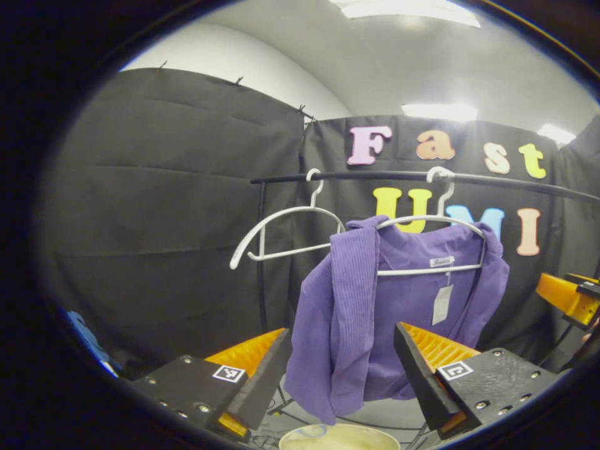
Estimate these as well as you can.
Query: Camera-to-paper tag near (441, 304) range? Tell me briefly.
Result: About 287mm.
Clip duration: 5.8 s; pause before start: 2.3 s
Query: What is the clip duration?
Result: 5.8 s
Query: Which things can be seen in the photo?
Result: A purple garment, white hangers, a black rail, colourful letters, dark curtains, ceiling lights and black and orange gripper fingers are in view.
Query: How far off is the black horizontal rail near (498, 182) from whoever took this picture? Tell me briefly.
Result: Looks like 193mm.
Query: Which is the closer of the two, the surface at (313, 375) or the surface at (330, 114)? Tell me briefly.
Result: The surface at (313, 375).
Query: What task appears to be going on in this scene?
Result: A gripper seems to be handling a piece of clothing on a hanger.
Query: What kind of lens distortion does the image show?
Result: Wide-angle fisheye distortion
